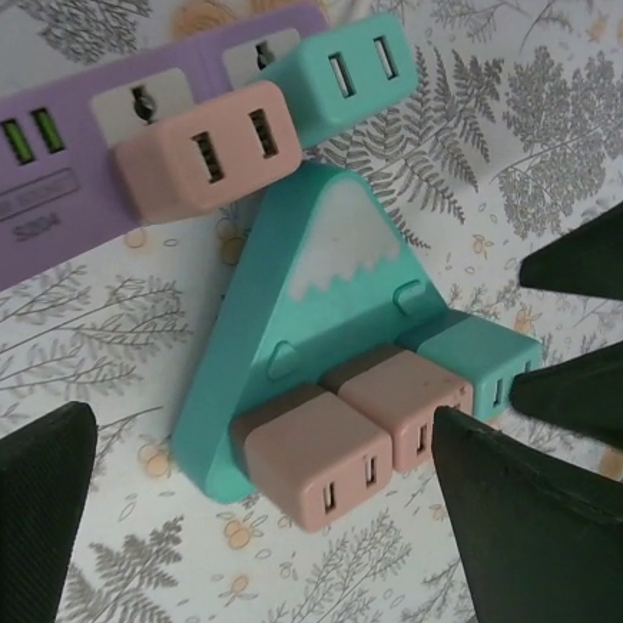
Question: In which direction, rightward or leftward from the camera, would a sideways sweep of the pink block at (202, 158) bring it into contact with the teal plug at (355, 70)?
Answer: rightward

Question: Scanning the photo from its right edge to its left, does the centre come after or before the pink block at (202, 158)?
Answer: before

